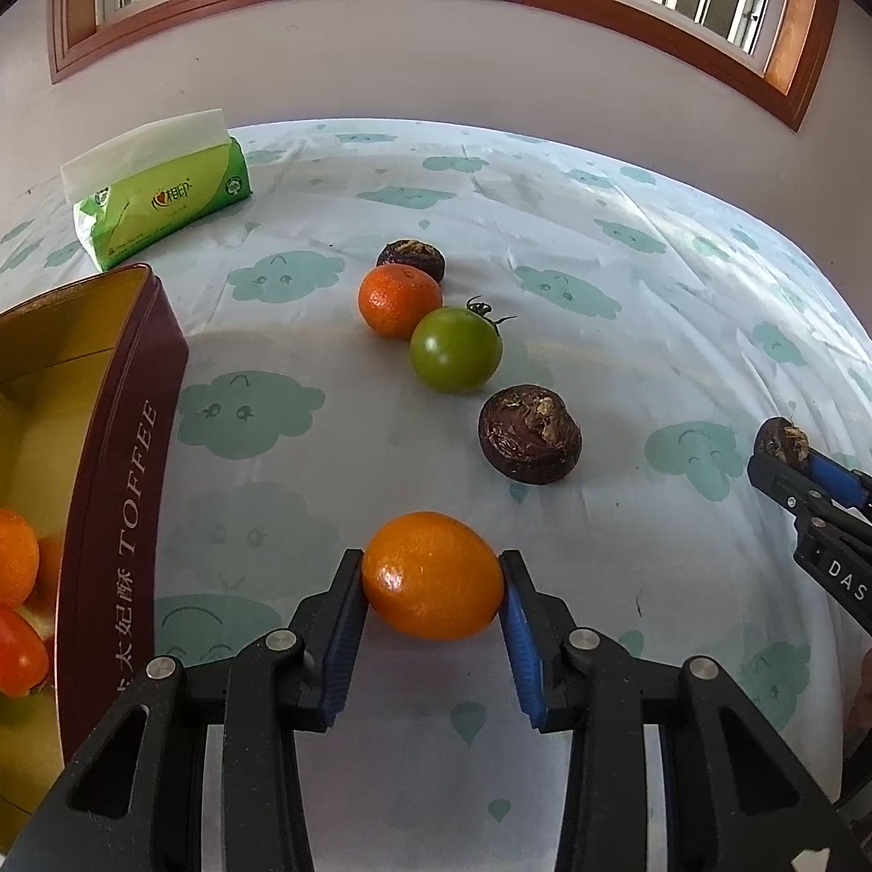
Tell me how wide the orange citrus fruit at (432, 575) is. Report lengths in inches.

1.4 in.

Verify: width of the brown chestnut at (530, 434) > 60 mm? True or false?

False.

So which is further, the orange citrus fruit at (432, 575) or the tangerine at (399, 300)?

The tangerine.

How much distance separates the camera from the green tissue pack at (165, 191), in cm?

19.7 cm.

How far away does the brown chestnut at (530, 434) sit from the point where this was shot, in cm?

14.1 cm.

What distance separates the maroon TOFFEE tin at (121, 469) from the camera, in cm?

10.7 cm.

